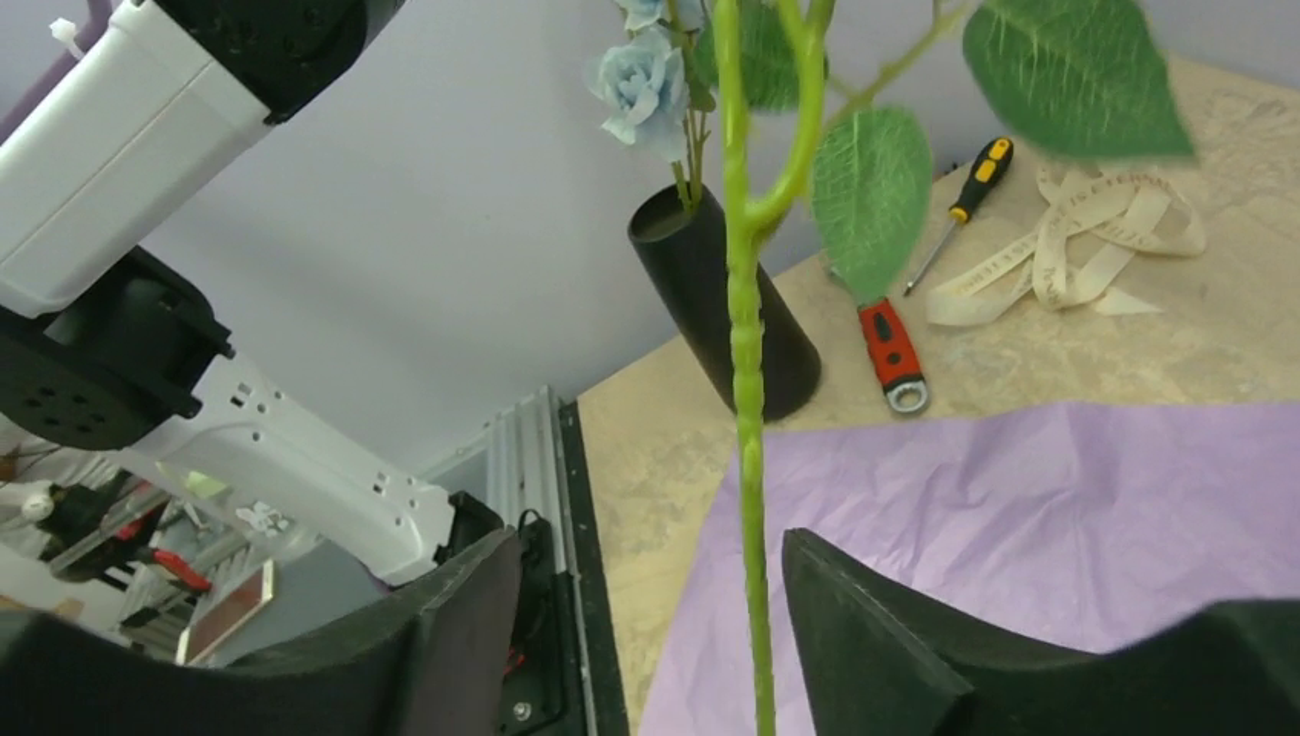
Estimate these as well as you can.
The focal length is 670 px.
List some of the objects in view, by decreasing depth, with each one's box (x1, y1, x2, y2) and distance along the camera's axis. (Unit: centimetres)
- yellow black screwdriver: [903, 136, 1013, 296]; 63.6 cm
- red box cutter: [858, 297, 929, 416]; 56.2 cm
- white measuring tape: [926, 166, 1206, 327]; 54.9 cm
- black cylindrical vase: [629, 187, 822, 422]; 48.9 cm
- purple tissue paper: [639, 403, 1300, 736]; 40.9 cm
- blue artificial flower: [586, 26, 690, 163]; 38.8 cm

